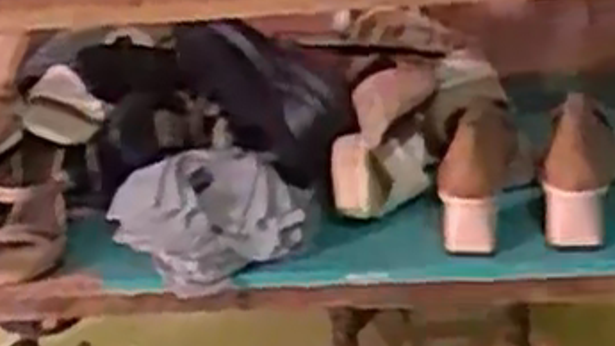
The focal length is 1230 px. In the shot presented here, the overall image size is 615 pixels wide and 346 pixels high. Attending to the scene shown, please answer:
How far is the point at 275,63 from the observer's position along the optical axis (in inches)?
51.17

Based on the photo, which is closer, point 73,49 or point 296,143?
point 296,143

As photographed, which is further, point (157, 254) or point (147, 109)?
point (147, 109)

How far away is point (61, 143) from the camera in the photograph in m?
1.408

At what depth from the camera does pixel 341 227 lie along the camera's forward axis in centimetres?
131.6

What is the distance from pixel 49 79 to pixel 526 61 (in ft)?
2.459

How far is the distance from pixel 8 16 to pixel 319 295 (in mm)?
486

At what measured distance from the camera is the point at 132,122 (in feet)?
4.671

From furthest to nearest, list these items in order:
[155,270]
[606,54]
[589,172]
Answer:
[606,54] → [589,172] → [155,270]

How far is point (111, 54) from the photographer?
4.847ft

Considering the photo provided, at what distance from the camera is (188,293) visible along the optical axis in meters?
1.238

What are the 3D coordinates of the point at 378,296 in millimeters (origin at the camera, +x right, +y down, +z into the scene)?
(71, 124, 1258)

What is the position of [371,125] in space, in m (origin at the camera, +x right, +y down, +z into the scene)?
(0.066, -0.049, 1.278)

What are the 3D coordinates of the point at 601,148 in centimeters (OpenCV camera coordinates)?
(31.0, -2.7, 133.5)

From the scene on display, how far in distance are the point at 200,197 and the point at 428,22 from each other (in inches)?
12.76

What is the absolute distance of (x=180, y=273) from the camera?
1223 mm

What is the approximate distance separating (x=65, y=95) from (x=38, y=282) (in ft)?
0.845

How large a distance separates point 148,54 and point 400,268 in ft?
1.442

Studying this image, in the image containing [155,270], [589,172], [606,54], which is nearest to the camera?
[155,270]

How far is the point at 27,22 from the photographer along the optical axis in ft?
4.465

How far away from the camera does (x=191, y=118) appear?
138.6 centimetres

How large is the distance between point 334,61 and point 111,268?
344mm

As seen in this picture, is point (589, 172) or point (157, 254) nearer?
point (157, 254)
